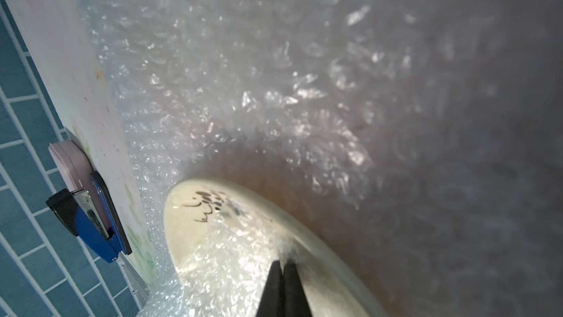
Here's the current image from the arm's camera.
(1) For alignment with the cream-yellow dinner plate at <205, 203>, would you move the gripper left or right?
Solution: left
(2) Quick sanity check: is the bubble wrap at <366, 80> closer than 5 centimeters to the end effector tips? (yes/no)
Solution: no
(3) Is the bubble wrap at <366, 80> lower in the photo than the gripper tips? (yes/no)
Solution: no
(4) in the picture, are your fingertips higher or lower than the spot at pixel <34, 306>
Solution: higher
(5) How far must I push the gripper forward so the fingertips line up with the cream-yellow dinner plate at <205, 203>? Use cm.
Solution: 2.2 centimeters
